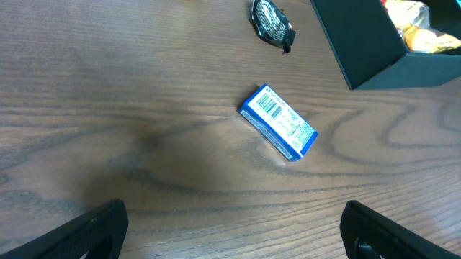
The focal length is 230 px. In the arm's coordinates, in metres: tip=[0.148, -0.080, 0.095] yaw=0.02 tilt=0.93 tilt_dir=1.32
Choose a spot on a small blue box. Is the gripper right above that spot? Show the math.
Small blue box: at (266, 111)
Going straight down, the gripper lands at: (186, 223)
Error right in the picture ≈ 0.064 m
Error up in the picture ≈ 0.102 m
Picture right, in the arm's axes = (cos(yaw), sin(yaw)) = (cos(0.02), sin(0.02)) = (1.000, 0.020)
Picture up, in the arm's axes = (-sin(yaw), cos(yaw)) = (-0.020, 1.000)
Move = error right · picture right + error up · picture up = 0.064 · (1.000, 0.020) + 0.102 · (-0.020, 1.000) = (0.062, 0.103) m
Goal = tip + move = (0.148, -0.080) + (0.062, 0.103) = (0.210, 0.023) m
Length of the move = √(0.062² + 0.103²) = 0.120 m
Lined up (within 0.02 m)? 0.120 ≥ 0.02, so no
